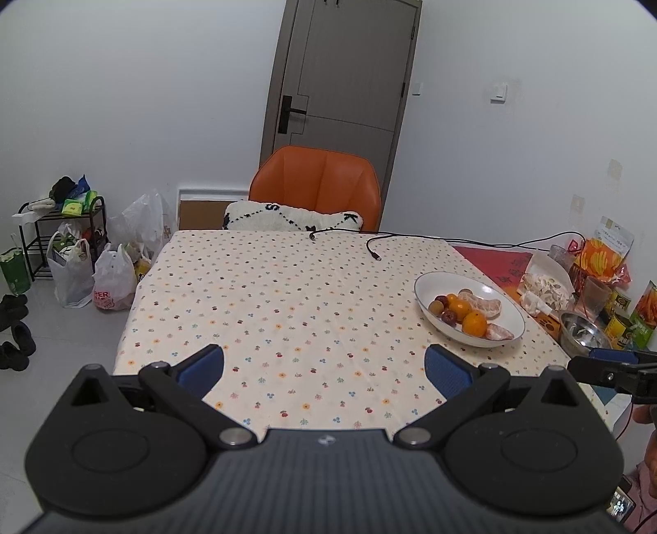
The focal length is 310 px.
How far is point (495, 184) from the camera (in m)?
1.130
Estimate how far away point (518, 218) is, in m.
1.032
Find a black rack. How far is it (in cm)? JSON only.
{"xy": [92, 215], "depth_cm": 131.5}
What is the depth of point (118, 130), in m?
1.317
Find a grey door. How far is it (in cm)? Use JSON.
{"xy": [345, 78], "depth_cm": 156.5}
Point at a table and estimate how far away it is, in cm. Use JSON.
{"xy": [288, 288], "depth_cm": 48.0}
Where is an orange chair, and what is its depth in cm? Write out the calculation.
Pixel: (316, 185)
Edges: (260, 166), (381, 198)
Size in pixels = √((381 − 260)² + (198 − 166)²) = 125 px
Real size ≈ 44.2 cm
Distance from the camera = focal length × real size ÷ size in pixels = 310 × 44.2 ÷ 125 = 109.6 cm
